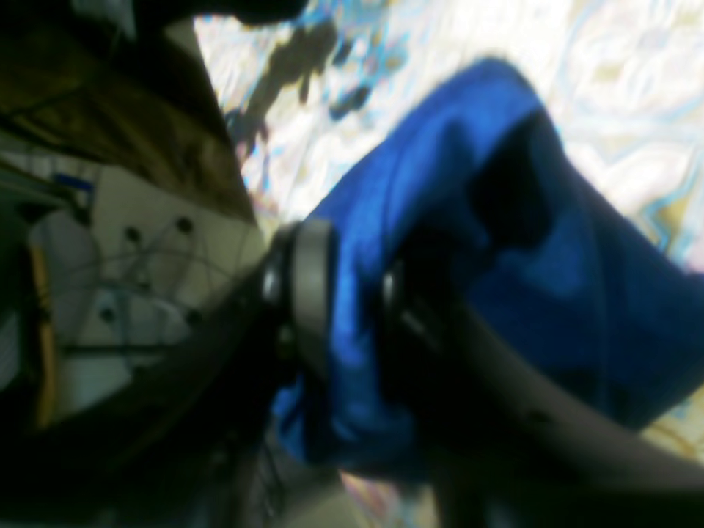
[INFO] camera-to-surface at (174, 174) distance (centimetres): 80
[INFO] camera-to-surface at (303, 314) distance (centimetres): 9
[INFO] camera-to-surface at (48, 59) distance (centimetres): 63
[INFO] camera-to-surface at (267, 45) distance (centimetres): 39
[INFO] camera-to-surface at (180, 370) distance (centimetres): 7
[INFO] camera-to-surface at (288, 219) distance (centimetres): 34
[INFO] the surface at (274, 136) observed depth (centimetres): 36
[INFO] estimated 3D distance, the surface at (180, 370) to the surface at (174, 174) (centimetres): 83
